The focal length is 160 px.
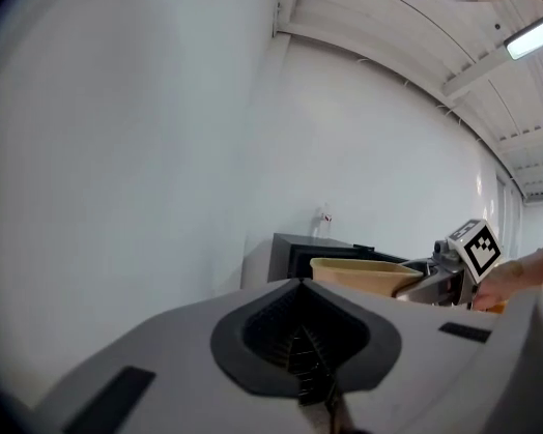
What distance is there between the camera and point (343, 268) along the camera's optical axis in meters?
0.265

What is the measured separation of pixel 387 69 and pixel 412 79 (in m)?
0.292

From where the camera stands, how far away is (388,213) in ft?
3.226

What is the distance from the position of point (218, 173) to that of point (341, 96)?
1.104 metres

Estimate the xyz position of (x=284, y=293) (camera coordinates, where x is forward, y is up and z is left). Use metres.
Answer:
(0.094, -0.049, -0.007)

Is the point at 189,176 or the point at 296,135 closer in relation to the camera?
the point at 189,176

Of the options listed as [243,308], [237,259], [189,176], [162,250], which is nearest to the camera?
[243,308]

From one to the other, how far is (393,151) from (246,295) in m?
1.441

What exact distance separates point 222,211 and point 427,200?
1.675 metres

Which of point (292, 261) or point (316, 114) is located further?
point (316, 114)

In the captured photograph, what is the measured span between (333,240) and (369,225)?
37.1 cm

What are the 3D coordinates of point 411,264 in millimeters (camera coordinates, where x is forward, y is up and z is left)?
(220, -98, -260)

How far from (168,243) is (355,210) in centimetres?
104.4

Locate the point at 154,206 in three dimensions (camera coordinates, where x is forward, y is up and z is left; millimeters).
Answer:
(336, 20, 277)

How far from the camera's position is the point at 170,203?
399 millimetres

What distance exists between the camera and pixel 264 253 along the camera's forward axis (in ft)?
3.171

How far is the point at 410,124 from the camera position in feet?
3.143

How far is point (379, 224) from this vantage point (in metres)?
0.985

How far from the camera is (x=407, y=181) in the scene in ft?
3.206

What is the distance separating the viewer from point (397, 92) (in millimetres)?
943

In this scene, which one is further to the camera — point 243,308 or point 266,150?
point 266,150

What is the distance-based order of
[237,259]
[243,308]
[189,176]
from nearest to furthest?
[243,308] < [189,176] < [237,259]

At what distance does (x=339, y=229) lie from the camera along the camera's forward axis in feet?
3.208
